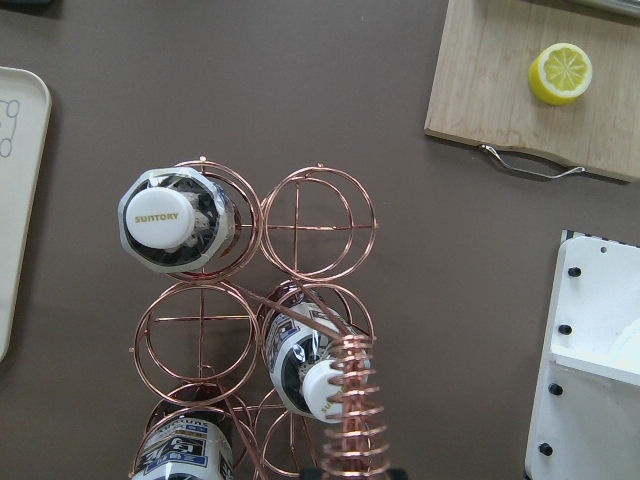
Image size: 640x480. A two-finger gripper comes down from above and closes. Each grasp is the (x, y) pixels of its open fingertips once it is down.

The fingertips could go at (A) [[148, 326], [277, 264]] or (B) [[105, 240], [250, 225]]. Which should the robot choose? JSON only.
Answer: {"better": "B", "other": "misses"}

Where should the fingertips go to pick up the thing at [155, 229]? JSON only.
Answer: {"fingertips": [[142, 284], [211, 161]]}

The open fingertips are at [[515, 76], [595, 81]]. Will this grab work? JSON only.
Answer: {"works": true}

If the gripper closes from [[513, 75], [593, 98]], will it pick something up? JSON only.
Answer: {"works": true}

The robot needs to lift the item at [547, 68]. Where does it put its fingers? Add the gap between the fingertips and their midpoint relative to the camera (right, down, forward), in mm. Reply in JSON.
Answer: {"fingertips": [[529, 51], [582, 105]], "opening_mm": 81, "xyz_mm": [252, -176, 498]}

